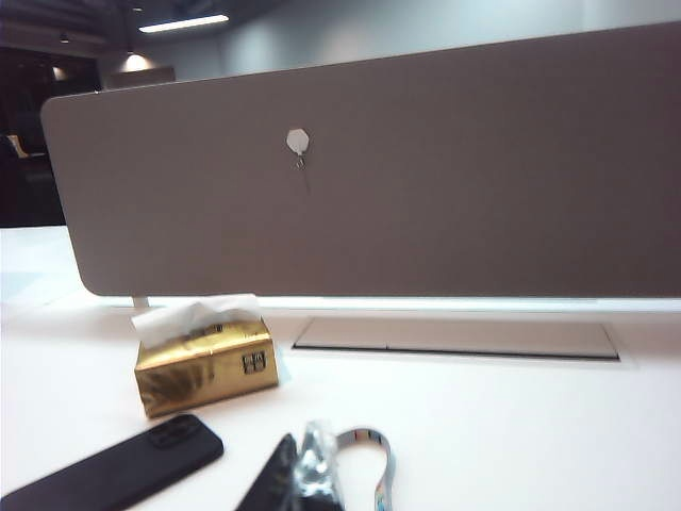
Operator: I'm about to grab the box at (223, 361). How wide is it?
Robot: It measures about 0.072 metres.
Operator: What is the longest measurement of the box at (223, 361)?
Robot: Roughly 0.133 metres.
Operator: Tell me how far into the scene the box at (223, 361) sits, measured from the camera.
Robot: Its depth is about 0.494 metres.
